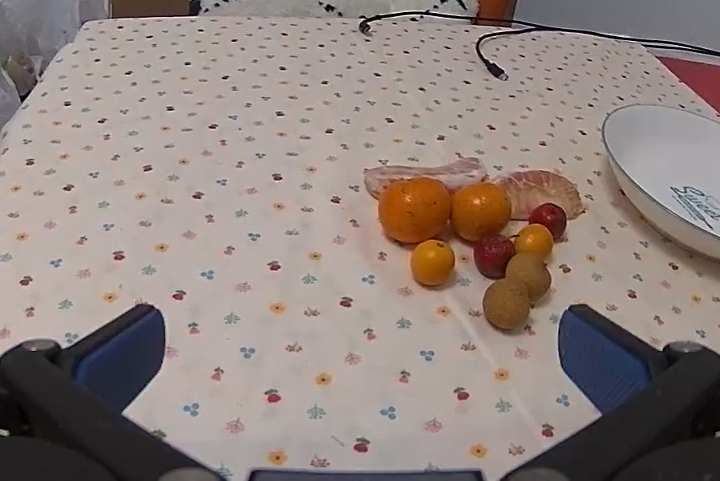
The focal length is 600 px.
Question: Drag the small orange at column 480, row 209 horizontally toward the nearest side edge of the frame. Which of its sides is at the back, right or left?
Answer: Left

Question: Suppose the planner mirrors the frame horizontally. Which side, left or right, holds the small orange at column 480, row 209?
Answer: Left

